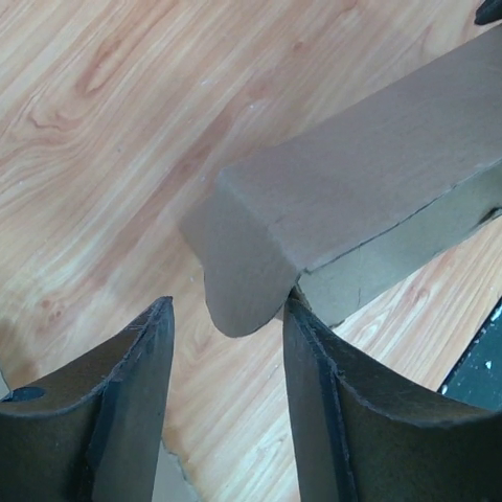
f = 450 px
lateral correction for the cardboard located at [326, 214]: right
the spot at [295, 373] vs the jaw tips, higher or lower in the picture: lower
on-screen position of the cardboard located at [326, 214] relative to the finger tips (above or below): above
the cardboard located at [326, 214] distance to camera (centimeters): 15.4
